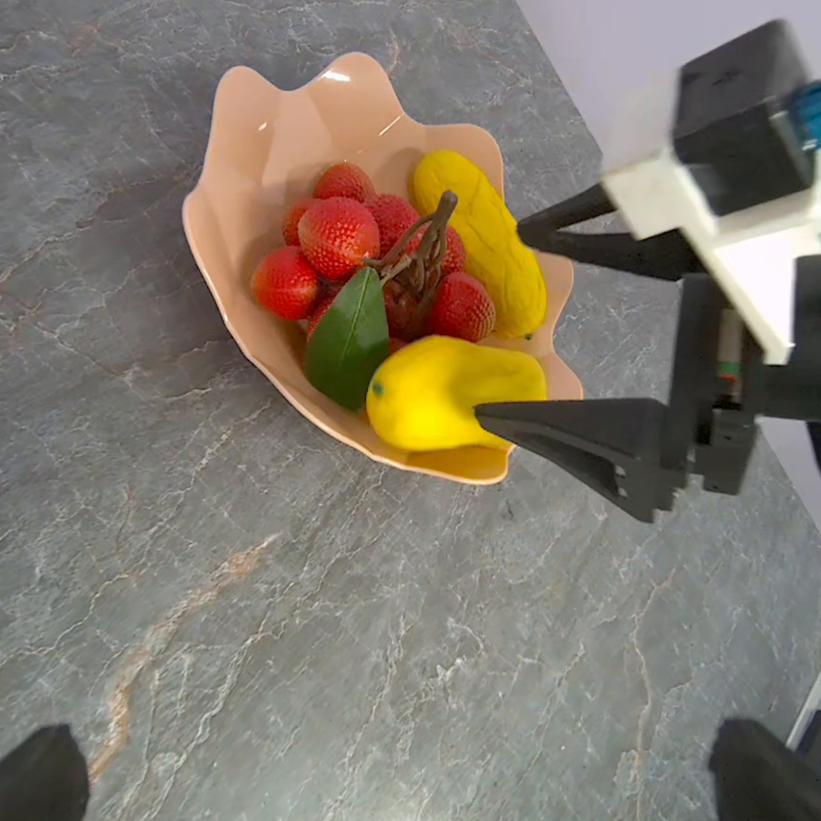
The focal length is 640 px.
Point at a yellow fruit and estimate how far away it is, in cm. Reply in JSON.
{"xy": [439, 377], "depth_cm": 29.5}
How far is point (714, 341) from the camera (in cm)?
21.4
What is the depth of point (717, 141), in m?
0.15
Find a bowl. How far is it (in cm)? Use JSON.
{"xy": [282, 134], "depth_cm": 36.6}
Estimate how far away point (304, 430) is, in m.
0.35
